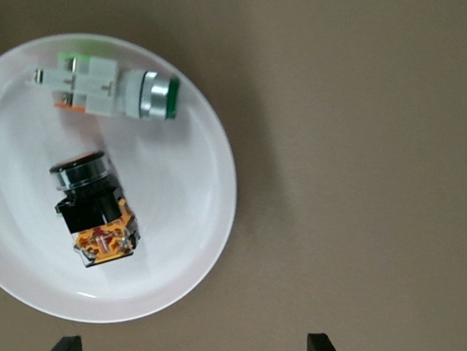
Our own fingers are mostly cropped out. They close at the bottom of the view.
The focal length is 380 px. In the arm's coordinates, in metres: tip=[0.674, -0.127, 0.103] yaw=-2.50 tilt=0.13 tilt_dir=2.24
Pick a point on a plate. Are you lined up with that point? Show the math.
Plate: at (6, 134)
Going straight down, the gripper lands at: (201, 256)
Offset right in the picture ≈ -0.125 m
Offset up in the picture ≈ 0.082 m
Picture right, in the arm's axes = (cos(yaw), sin(yaw)) = (cos(-2.50), sin(-2.50)) = (-0.801, -0.598)
Picture up, in the arm's axes = (-sin(yaw), cos(yaw)) = (0.598, -0.801)
Move = offset right * picture right + offset up * picture up = -0.125 * (-0.801, -0.598) + 0.082 * (0.598, -0.801) = (0.149, 0.009) m
Goal = tip + move = (0.674, -0.127) + (0.149, 0.009) = (0.823, -0.118) m
Length of the move = sqrt(0.149^2 + 0.009^2) = 0.149 m
Lined up (within 0.02 m)? 0.149 >= 0.02, so no
